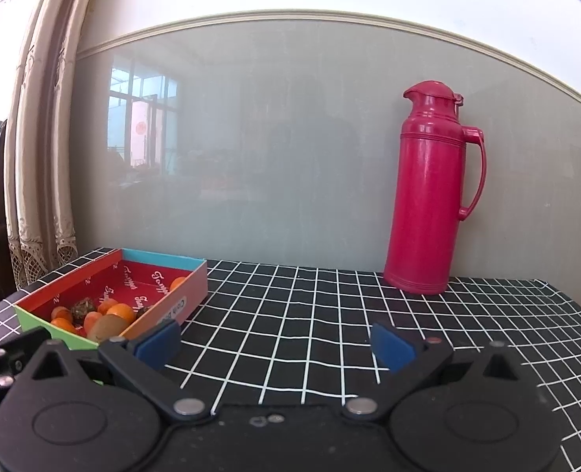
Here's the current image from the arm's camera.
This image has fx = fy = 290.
(1) So how far away from us is pixel 276,172 in this picture? Roughly is fine.
Solution: I'd estimate 23 inches.
(2) Give the depth of pixel 285,270 relative to the camera. Roughly is fine.
Solution: 22 inches or so.
(3) Pixel 276,172 from pixel 285,270, distance? Roughly is fine.
Solution: About 8 inches.
